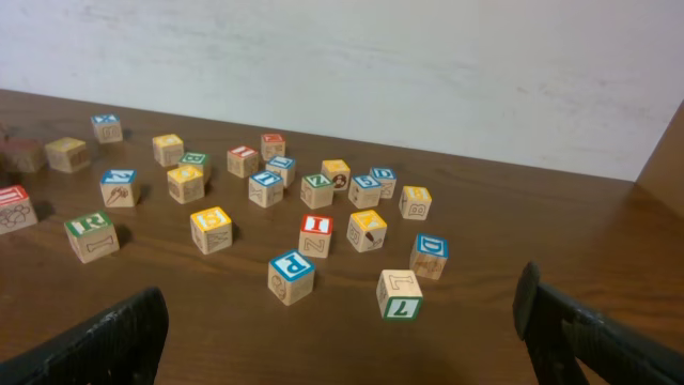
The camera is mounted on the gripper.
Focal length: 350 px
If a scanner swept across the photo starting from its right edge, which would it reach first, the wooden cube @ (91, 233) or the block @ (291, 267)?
the block
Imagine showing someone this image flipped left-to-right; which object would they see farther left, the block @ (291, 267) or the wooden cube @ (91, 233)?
the block
